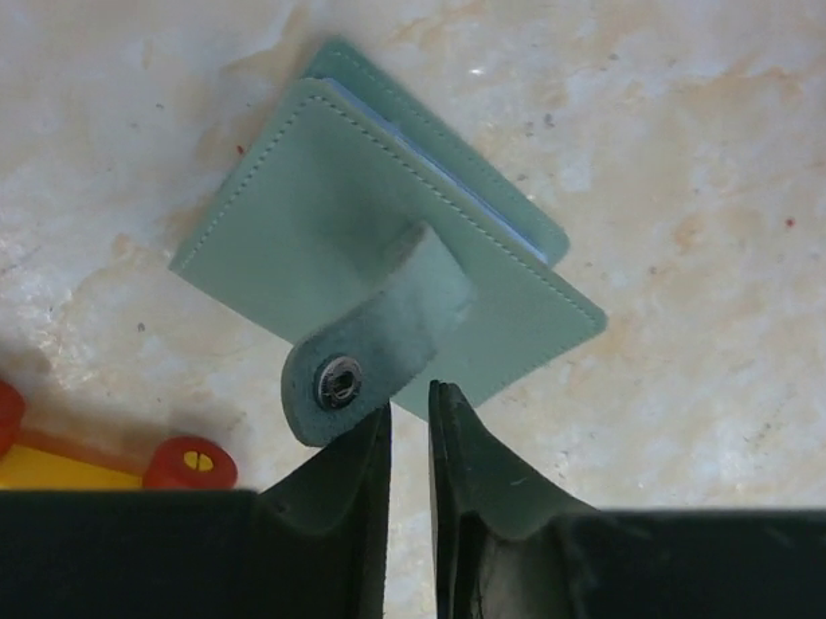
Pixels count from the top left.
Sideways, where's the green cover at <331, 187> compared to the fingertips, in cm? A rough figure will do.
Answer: Left 2 cm
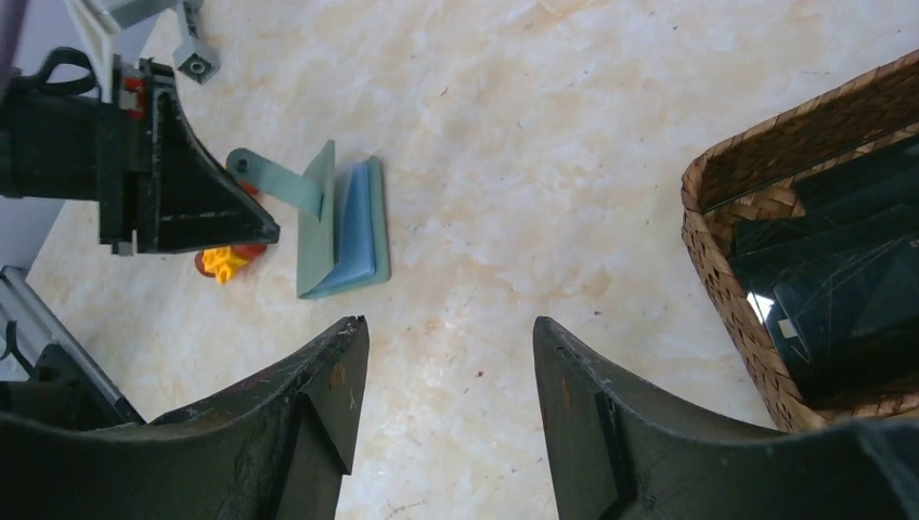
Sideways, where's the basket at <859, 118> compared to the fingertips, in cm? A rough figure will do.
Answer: Right 18 cm
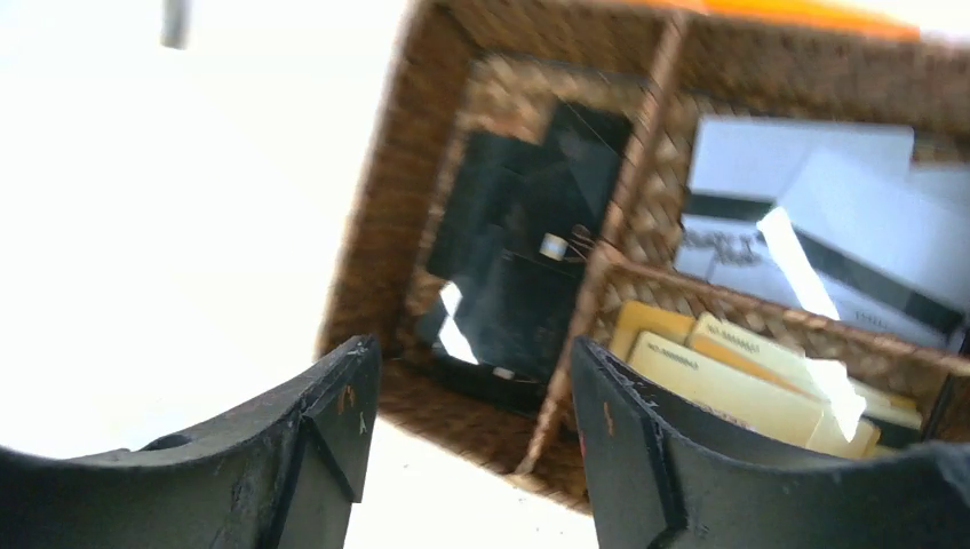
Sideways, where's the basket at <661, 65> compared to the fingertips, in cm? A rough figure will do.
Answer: Right 7 cm
